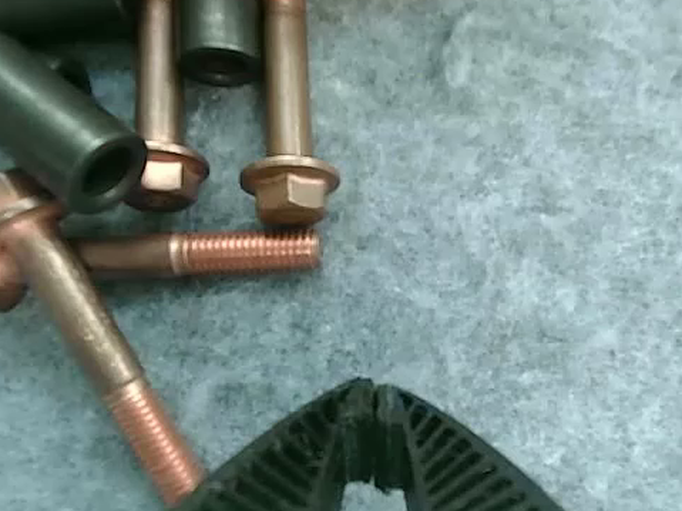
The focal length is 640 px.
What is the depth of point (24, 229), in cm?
12.1
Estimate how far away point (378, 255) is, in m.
0.141
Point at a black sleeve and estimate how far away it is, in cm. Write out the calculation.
Location: (36, 114)
Endpoints: (9, 155), (70, 82)
Size in the image = √((70 − 9)² + (155 − 82)²) = 95 px
Physical size ≈ 1.7 cm
Distance = focal length × physical size ÷ size in the image = 640 × 1.7 ÷ 95 = 11.5 cm
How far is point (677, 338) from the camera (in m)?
0.138
